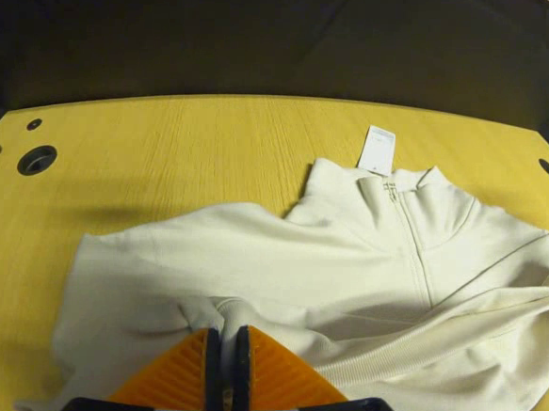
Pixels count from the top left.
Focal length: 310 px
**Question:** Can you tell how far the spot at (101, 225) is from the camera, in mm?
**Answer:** 238 mm

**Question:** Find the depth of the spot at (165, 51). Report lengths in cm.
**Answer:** 27.8 cm

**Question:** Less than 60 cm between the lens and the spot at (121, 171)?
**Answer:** Yes

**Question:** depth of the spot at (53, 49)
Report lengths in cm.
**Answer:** 22.8 cm

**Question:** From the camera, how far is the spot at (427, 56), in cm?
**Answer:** 31.7 cm

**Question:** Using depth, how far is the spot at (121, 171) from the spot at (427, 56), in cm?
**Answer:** 41.1 cm

